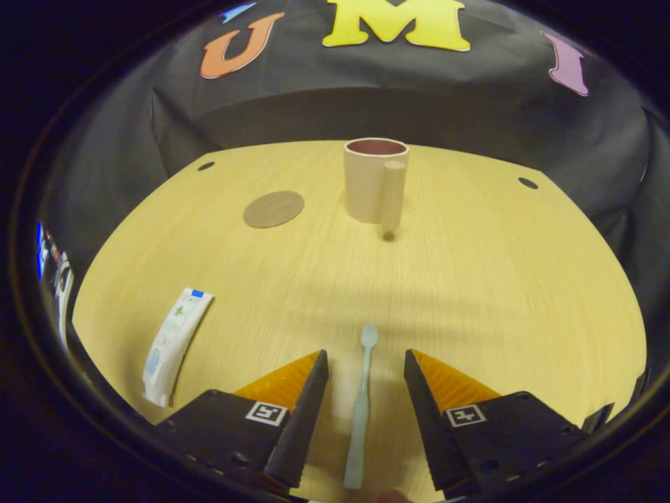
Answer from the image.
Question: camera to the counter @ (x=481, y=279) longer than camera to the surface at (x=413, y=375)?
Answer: yes

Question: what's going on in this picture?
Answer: a gripper is held over a light wooden table with some bathroom-type items on it, in front of a dark backdrop with colorful letters.

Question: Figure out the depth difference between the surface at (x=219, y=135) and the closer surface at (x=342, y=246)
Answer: 12.2 inches

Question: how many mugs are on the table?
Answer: there's just one mug.

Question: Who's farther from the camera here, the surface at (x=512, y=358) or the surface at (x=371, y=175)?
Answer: the surface at (x=371, y=175)

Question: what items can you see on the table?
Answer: a mug, a round coaster, a toothpaste tube and a toothbrush-like stick

